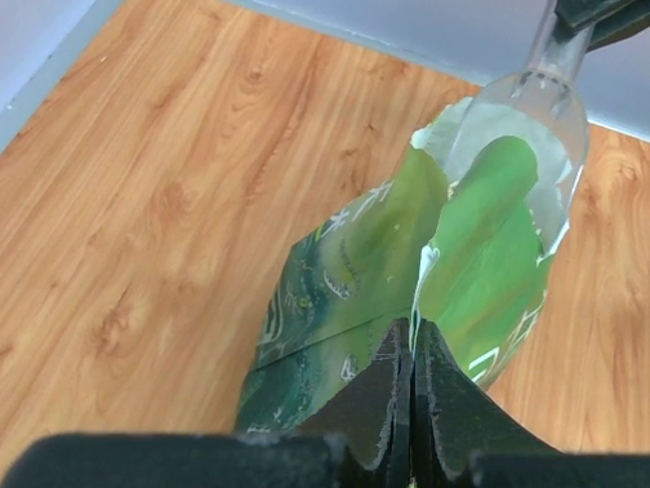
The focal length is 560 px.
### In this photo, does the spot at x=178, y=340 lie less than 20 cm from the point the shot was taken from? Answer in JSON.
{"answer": false}

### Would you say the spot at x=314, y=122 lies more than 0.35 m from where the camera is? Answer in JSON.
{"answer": true}

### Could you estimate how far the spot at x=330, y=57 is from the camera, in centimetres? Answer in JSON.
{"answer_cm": 58.5}

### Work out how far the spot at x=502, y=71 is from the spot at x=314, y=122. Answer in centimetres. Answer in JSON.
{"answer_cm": 24.3}

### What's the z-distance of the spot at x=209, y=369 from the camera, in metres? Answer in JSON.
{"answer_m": 0.423}

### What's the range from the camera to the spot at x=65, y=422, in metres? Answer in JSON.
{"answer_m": 0.402}

